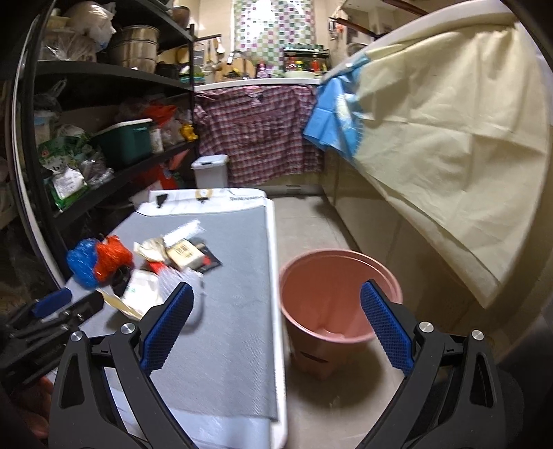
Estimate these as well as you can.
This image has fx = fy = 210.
**If I'm looking through this camera, how far away is the pink bucket at x=340, y=294? Measure in cm. Leave out the unit.**
52.2

**Give me the depth of the spot at pixel x=131, y=230. Measure in cm. Leave out the unit.**
50.2

**Which is closest to the camera between the spot at pixel x=299, y=228 and the spot at pixel x=382, y=168?**
spot at pixel x=382, y=168

**Which is closest to the camera between the spot at pixel x=190, y=118 and the spot at pixel x=284, y=181?**
spot at pixel x=190, y=118

**How far are the spot at pixel x=382, y=168 and the pink bucket at x=340, y=294 from each other? Measure in cm. Leave out the unit.**
33.7

**How far from the camera would you say the spot at pixel x=441, y=132 is? Measure in cm. Leave out the unit.**
24.9

